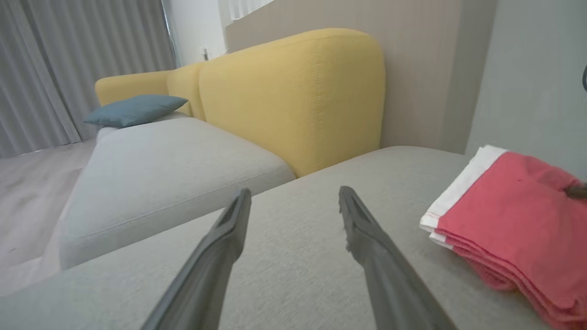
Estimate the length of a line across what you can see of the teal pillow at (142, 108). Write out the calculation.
Actual span ≈ 67.2 cm
Endpoints: (84, 120), (187, 100)
Apparent span = √((187 − 84)² + (120 − 100)²) = 105 px
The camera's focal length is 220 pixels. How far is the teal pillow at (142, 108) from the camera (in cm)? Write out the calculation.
Distance = focal length × actual span ÷ apparent span = 220 × 67.2 ÷ 105 = 140.8 cm
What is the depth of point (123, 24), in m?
2.681
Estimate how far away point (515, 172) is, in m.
0.228
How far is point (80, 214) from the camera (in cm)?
45.7
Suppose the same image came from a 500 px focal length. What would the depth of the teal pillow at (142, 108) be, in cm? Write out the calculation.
Distance = focal length × actual span ÷ apparent span = 500 × 67.2 ÷ 105 = 320.0 cm
